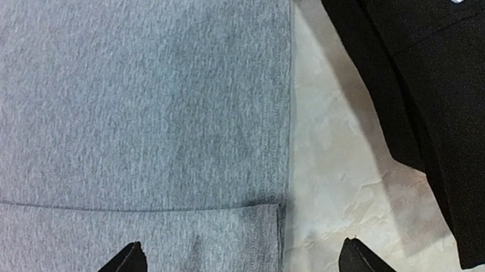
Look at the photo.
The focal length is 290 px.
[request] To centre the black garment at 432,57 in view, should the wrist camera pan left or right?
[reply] Right.
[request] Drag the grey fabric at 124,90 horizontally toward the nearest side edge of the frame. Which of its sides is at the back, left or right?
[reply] Right.
